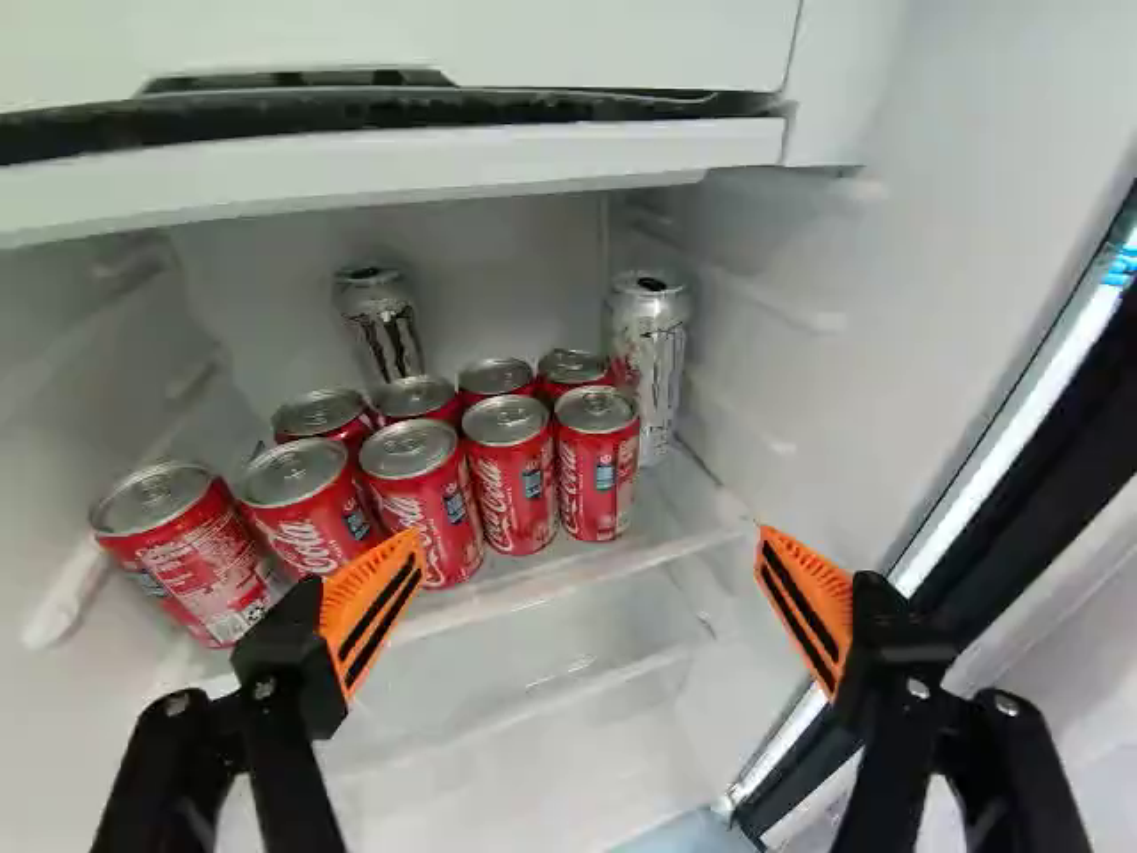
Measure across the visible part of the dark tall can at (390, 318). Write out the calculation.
Real size ≈ 4.8 cm
Edge pixels: (353, 331), (412, 311)
Size in the image = sqrt((412 - 353)^2 + (331 - 311)^2) = 62 px
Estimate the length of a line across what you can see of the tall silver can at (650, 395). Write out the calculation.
Real size ≈ 15.4 cm
Edge pixels: (650, 274), (650, 464)
Size in the image = 464 - 274 = 190 px
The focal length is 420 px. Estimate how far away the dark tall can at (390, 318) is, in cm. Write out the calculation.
Depth = focal length * real size / size in the image = 420 * 4.8 / 62 = 32.5 cm
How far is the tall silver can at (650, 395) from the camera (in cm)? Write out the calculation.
Depth = focal length * real size / size in the image = 420 * 15.4 / 190 = 34.0 cm
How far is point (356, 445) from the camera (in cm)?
25.9
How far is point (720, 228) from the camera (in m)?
0.288
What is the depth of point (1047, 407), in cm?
15.7
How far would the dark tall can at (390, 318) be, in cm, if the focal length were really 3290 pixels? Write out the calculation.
Depth = focal length * real size / size in the image = 3290 * 4.8 / 62 = 254.7 cm
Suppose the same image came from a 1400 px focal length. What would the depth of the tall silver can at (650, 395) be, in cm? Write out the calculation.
Depth = focal length * real size / size in the image = 1400 * 15.4 / 190 = 113.5 cm
